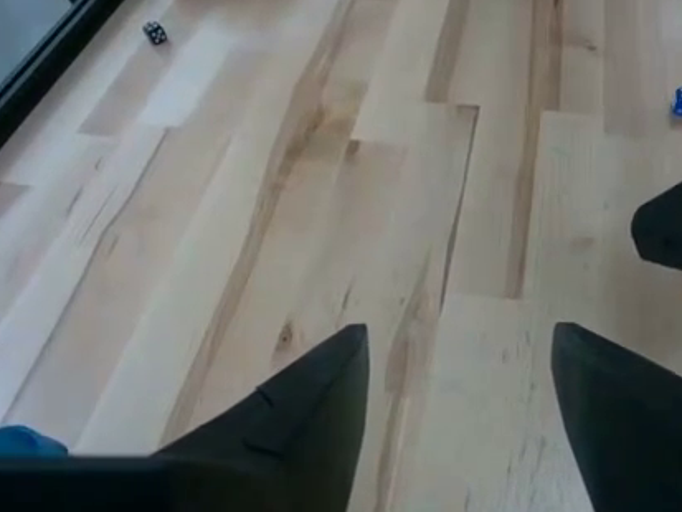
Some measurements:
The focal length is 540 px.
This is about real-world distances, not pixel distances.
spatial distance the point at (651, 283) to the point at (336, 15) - 0.345 meters
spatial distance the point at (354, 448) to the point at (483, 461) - 0.184 meters
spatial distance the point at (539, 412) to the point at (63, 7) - 0.533 meters
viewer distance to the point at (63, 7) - 0.520 meters
